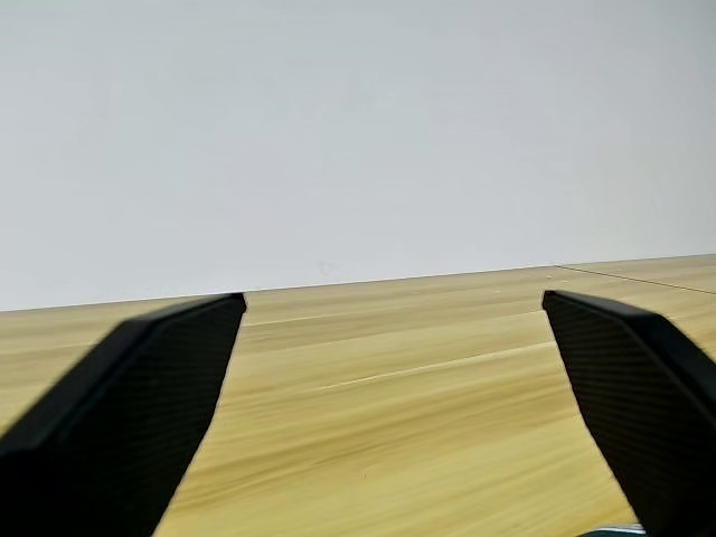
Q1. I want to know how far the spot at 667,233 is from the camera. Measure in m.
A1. 1.014

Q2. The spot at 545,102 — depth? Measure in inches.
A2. 32.1

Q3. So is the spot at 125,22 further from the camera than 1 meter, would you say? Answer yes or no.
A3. no

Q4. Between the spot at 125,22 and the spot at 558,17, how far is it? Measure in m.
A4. 0.895

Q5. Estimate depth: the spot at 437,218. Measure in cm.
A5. 80.9

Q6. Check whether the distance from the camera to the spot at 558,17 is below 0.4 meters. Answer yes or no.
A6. no

